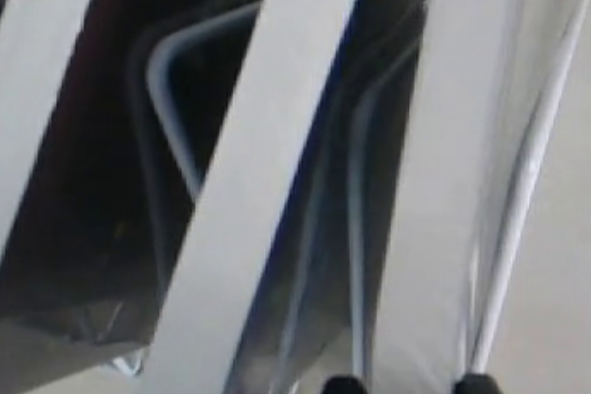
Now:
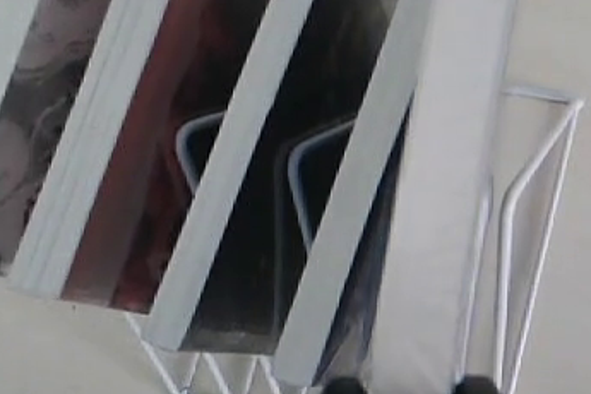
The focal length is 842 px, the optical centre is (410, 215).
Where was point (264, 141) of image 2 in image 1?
[97, 28]
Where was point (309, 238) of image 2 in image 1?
[195, 183]
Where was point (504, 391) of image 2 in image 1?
[475, 344]
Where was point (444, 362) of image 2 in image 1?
moved
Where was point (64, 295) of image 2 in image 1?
out of view
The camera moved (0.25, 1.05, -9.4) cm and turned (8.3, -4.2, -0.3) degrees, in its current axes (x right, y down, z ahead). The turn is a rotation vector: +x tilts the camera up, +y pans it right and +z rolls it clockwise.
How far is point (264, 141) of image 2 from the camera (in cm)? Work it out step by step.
Match in image 1: (97, 28)
Lens distortion: small
Corrected for the turn = (97, 28) rotated by (-8.3, 4.2, 0.3) degrees = (172, 154)
Shift in x = 172 − 264 = -92 px
Pixels from centre = 172 − 410 = -238 px
Depth = (focal length × move right − pixels from centre × move ahead) / shift = (842 × 0.25 − (-238) × (-9.4)) / (-92) = (210.5 − 2237.2) / (-92) = -2026.7 / (-92) = 22.0 cm
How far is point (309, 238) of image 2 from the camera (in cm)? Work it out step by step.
Match in image 1: (195, 183)
Lens distortion: small
Corrected for the turn = (195, 183) rotated by (-8.3, 4.2, 0.3) degrees = (259, 304)
Shift in y = 304 − 238 = 66 px
Pixels from centre = 304 − 215 = 89 px
Depth = (focal length × move down − pixels from centre × move ahead) / shift = (842 × 1.05 − 89 × (-9.4)) / 66 = (884.1 − (-836.6)) / 66 = 1720.7 / 66 = 26.1 cm
